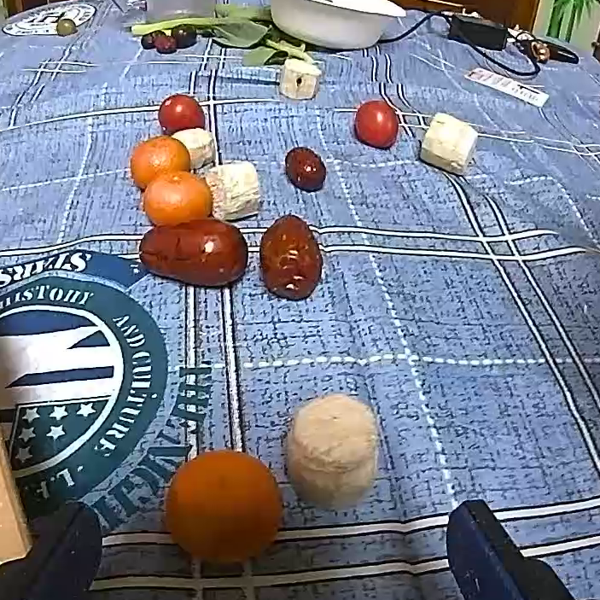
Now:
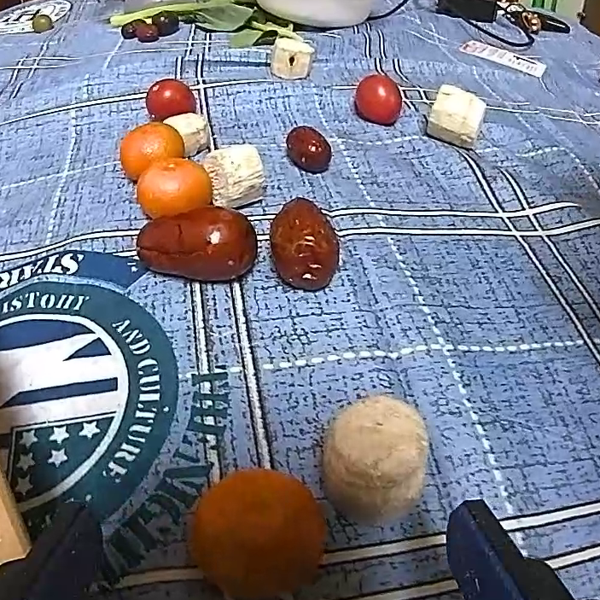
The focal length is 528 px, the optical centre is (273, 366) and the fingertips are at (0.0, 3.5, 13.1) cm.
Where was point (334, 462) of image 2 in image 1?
[294, 449]
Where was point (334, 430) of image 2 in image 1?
[295, 421]
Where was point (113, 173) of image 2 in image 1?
[124, 180]
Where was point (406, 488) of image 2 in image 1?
[356, 476]
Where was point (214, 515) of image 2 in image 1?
[188, 489]
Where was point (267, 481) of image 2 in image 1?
[235, 463]
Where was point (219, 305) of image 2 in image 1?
[210, 307]
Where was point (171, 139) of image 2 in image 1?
[179, 153]
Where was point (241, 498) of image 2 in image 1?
[212, 476]
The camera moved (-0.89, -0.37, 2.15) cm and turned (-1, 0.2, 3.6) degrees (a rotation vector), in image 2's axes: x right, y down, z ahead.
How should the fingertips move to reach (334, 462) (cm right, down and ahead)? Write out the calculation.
In image 1: (294, 449)
Lens distortion: small
Corrected for the turn = (294, 449) rotated by (1, -0.2, -3.6) degrees = (297, 438)
Shift in x = 297 − 334 = -37 px
Pixels from centre = 297 − 273 = 24 px
Depth = (focal length × move right − pixels from centre × move ahead) / shift = (528 × (-0.89) − 24 × 2.15) / (-37) = (-469.92 − 51.6) / (-37) = -521.52 / (-37) = 14.1 cm
Right of the camera = (x − centre x) × depth / focal length = (334 − 273) × 14.1 / 528 = 1.6 cm
Down from the camera = (y − centre y) × depth / focal length = (462 − 366) × 14.1 / 528 = 2.6 cm
From the fingertips = (right, down, depth) − fingertips = (1.6, 2.6, 14.1) − (0.0, 3.5, 13.1) = (1.6, -0.9, 1.0) cm
If I closed now, would that point be between the fingertips? maybe
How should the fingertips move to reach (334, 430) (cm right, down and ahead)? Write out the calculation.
In image 1: (295, 421)
Lens distortion: small
Corrected for the turn = (295, 421) rotated by (1, -0.2, -3.6) degrees = (296, 410)
Shift in x = 296 − 334 = -38 px
Pixels from centre = 296 − 273 = 23 px
Depth = (focal length × move right − pixels from centre × move ahead) / shift = (528 × (-0.89) − 23 × 2.15) / (-38) = (-469.92 − 49.45) / (-38) = -519.37 / (-38) = 13.7 cm
Right of the camera = (x − centre x) × depth / focal length = (334 − 273) × 13.7 / 528 = 1.6 cm
Down from the camera = (y − centre y) × depth / focal length = (430 − 366) × 13.7 / 528 = 1.7 cm
From the fingertips = (right, down, depth) − fingertips = (1.6, 1.7, 13.7) − (0.0, 3.5, 13.1) = (1.6, -1.8, 0.6) cm
If I closed now, would that point be between the fingertips? maybe
